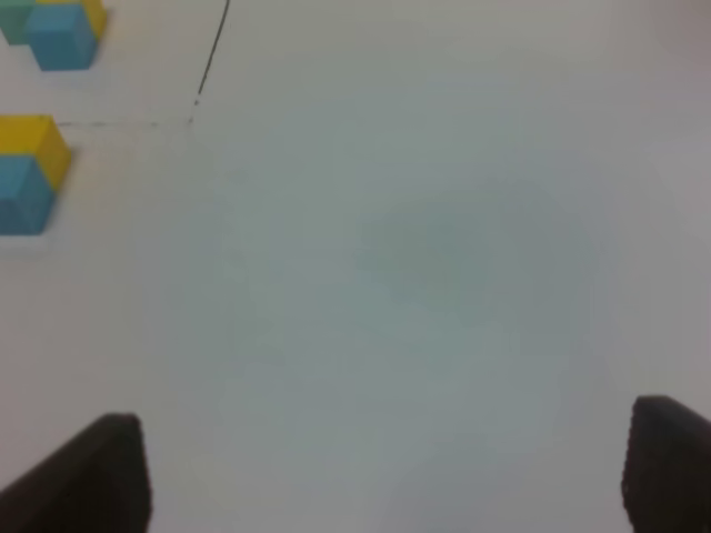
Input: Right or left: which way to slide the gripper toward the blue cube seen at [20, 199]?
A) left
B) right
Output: A) left
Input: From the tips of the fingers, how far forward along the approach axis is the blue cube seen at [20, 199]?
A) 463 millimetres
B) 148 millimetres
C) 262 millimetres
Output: C) 262 millimetres
